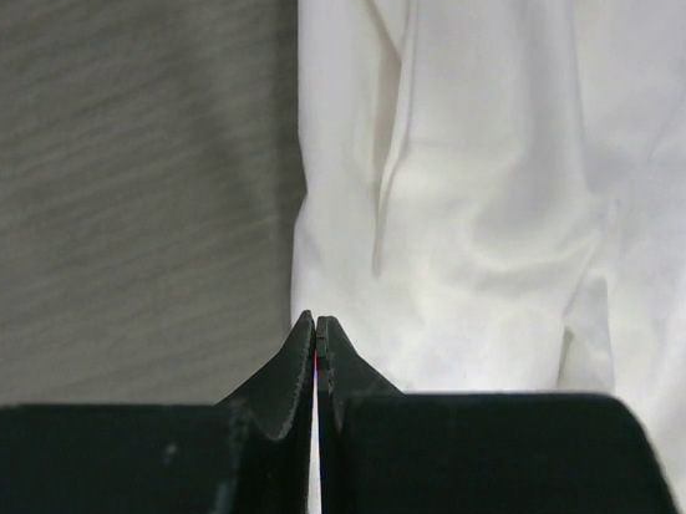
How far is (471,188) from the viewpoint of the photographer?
17.4cm

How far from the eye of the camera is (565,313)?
0.649 feet

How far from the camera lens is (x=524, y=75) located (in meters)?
0.16

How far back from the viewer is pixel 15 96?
0.572 feet

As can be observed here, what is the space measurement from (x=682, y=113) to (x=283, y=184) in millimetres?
146

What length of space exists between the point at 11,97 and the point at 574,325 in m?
0.23

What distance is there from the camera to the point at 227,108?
0.584 ft

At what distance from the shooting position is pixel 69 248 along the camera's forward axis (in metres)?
0.20

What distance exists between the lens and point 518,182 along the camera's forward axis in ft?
0.57

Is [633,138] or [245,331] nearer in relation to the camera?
[633,138]

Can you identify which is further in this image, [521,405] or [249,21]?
[249,21]

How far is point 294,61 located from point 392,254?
78 millimetres

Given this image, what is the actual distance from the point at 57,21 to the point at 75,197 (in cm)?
6.3

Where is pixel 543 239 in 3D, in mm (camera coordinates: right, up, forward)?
(74, 6, 183)

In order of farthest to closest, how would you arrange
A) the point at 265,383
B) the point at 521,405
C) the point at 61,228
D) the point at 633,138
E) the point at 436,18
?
the point at 61,228, the point at 633,138, the point at 436,18, the point at 265,383, the point at 521,405

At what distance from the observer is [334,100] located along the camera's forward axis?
16.4 centimetres

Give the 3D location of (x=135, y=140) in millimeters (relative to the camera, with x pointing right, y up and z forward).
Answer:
(-78, 44, 181)

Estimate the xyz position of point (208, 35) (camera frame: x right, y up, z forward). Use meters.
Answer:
(-0.047, 0.077, 0.169)

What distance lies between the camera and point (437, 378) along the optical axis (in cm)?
20.3

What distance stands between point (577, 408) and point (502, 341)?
0.17 meters

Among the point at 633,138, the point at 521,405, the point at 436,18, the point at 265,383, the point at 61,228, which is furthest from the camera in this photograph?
the point at 61,228

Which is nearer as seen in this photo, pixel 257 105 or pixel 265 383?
pixel 265 383

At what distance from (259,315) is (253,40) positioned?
0.11 m
